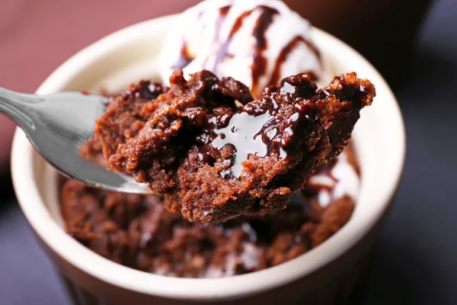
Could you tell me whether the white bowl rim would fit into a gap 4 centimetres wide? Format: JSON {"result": false}
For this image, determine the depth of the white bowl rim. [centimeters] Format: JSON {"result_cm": 18}
